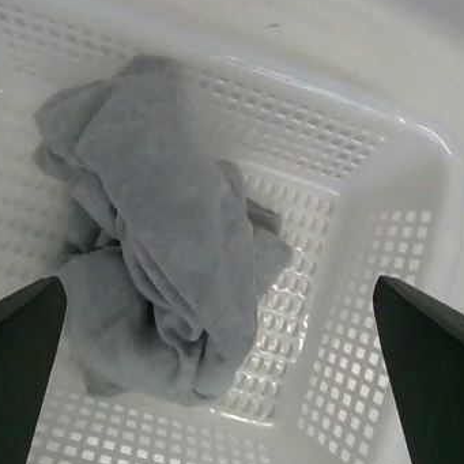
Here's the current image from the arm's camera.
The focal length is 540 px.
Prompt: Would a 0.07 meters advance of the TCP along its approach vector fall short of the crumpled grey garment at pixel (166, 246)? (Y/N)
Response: Y.

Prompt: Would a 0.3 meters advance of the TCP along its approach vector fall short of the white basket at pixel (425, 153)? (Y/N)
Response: N.

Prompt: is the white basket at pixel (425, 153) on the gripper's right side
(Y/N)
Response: Y.

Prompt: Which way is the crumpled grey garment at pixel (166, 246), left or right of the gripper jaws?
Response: Left.

